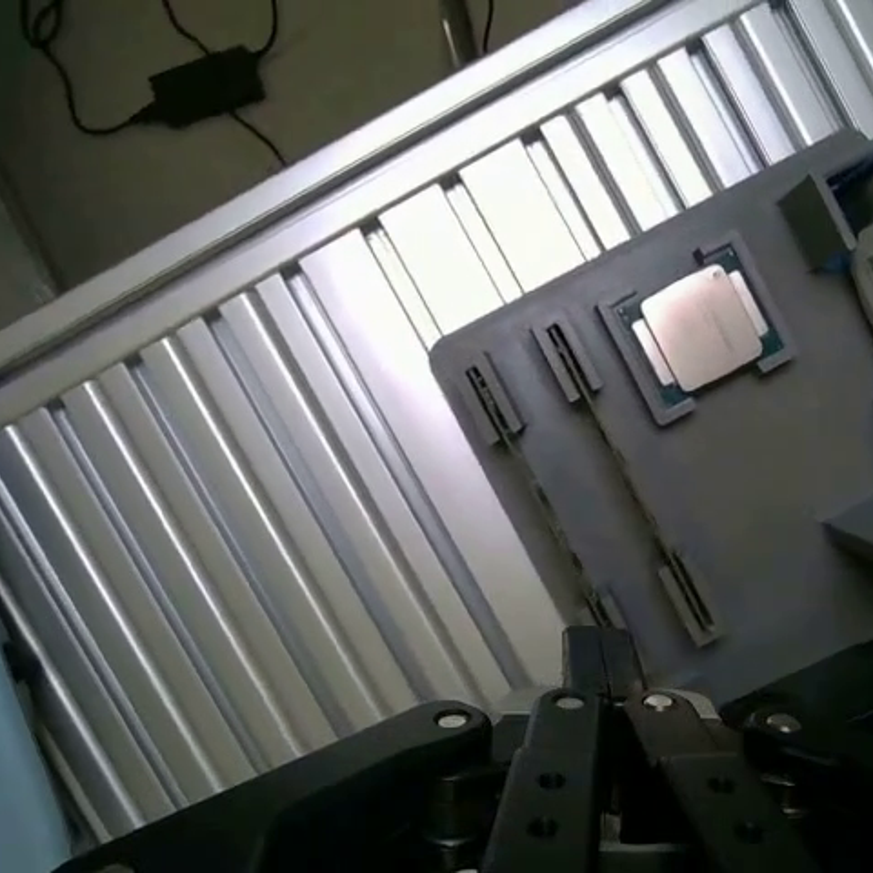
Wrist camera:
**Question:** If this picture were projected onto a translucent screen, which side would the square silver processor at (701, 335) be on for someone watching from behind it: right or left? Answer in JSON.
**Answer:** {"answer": "left"}

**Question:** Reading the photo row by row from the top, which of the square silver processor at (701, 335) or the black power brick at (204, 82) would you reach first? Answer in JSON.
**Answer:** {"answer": "the black power brick"}

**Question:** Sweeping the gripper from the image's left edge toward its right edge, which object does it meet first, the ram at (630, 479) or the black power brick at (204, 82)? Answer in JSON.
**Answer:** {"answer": "the black power brick"}

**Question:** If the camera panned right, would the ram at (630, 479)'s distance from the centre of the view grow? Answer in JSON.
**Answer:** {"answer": "no"}

